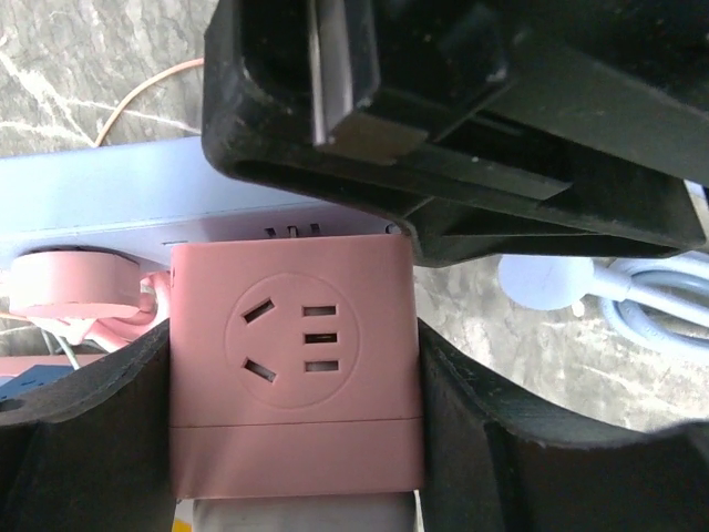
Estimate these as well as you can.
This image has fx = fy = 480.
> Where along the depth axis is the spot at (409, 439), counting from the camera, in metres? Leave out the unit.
0.107
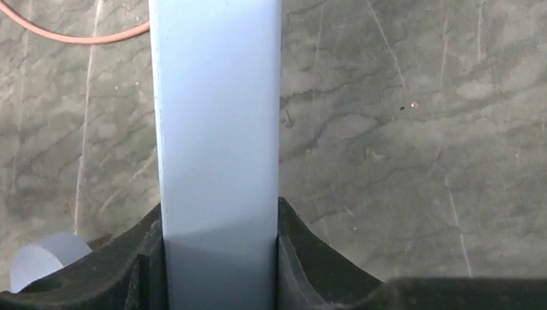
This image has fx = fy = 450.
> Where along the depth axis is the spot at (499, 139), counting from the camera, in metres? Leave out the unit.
0.140
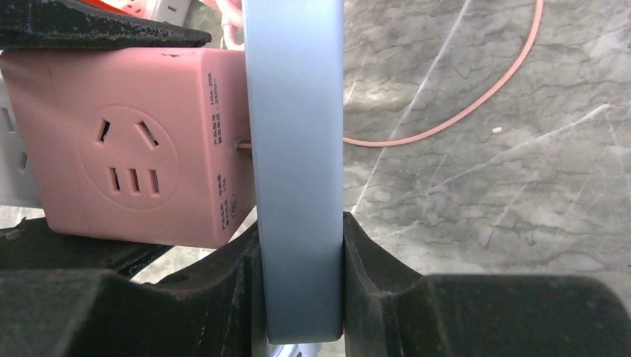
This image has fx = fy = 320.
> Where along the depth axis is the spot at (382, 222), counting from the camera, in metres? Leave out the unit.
0.202
